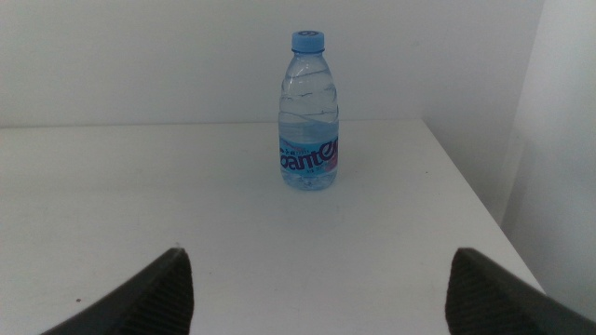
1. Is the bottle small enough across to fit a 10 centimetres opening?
Yes.
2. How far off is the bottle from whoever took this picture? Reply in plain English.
Maybe 41.8 centimetres.
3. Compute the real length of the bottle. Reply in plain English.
It's about 16.3 centimetres long.
